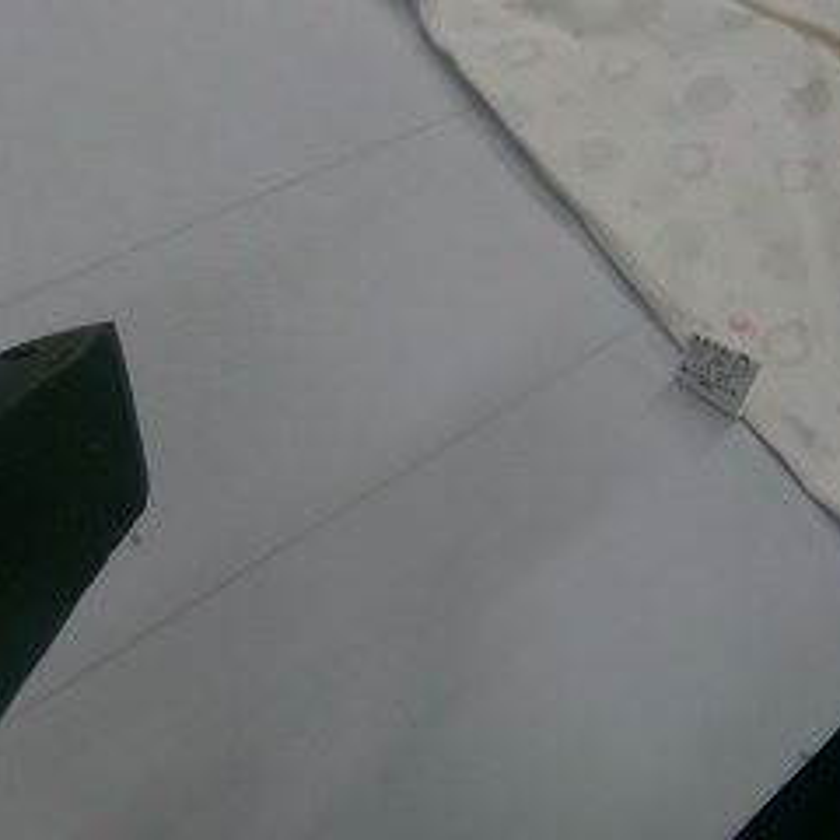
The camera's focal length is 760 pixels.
- Check whether the width of the small white care label at [719, 372] is under 40mm. Write 1 for yes and 0 for no.
- 1
- What depth would a depth sensor at the camera report for the small white care label at [719, 372]?
- 197mm
